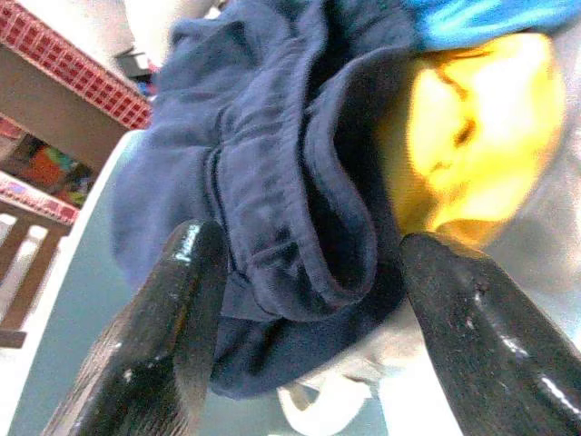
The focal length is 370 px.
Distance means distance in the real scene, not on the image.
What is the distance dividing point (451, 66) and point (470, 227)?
6.5cm

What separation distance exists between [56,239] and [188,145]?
1.036 meters

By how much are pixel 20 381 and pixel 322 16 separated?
29.1 cm

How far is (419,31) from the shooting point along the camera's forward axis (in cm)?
14.7

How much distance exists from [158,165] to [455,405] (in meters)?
0.154

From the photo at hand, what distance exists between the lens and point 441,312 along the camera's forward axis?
79 millimetres

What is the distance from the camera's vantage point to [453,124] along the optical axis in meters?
0.129

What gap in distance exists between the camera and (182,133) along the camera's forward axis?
17.5 cm

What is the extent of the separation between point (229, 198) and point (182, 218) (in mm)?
31

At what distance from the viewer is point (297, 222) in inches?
4.35

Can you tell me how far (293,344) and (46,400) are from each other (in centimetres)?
20.4

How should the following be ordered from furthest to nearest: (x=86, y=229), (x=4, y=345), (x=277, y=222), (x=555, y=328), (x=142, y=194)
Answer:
(x=4, y=345), (x=86, y=229), (x=142, y=194), (x=277, y=222), (x=555, y=328)

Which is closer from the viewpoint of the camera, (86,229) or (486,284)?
(486,284)

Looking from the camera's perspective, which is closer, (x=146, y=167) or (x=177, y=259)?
(x=177, y=259)

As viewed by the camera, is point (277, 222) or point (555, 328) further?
point (277, 222)

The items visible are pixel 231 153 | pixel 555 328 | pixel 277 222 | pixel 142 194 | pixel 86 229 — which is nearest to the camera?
pixel 555 328

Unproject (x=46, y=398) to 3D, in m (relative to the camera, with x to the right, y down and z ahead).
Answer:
(-0.167, 0.123, 0.247)

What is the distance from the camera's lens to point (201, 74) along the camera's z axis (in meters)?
0.207

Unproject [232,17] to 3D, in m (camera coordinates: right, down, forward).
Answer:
(-0.033, -0.111, 0.202)

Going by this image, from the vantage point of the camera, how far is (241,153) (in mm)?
137

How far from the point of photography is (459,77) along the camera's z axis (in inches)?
5.59

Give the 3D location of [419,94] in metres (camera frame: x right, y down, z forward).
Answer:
(0.049, -0.047, 0.140)

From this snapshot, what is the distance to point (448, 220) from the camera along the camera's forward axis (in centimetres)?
13.3
